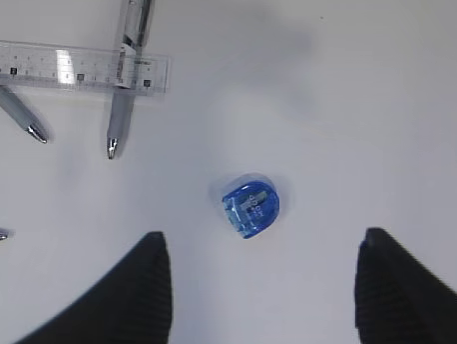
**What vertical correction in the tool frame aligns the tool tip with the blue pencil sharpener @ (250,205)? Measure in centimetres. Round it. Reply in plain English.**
In the gripper's frame, the vertical correction needed to align with the blue pencil sharpener @ (250,205) is 12cm down.

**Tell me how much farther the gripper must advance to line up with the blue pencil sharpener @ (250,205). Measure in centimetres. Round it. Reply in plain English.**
The axial distance from the jaws to the blue pencil sharpener @ (250,205) is 21cm.

